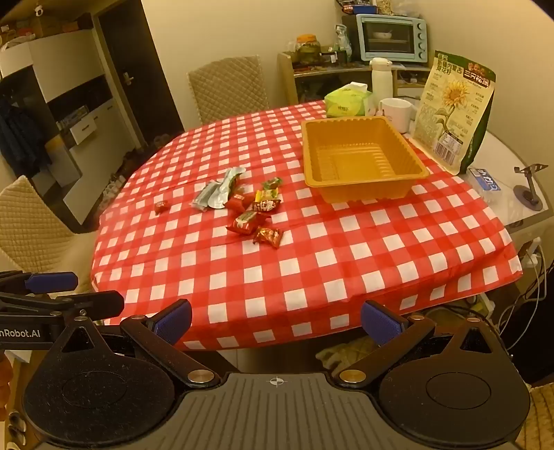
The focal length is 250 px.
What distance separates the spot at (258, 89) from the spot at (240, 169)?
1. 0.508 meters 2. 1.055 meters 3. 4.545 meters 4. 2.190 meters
2
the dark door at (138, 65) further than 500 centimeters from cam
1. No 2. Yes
1
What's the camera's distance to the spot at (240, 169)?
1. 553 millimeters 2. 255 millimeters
1
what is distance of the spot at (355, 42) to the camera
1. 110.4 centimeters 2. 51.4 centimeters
1
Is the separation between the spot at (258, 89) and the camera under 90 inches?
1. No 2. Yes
2
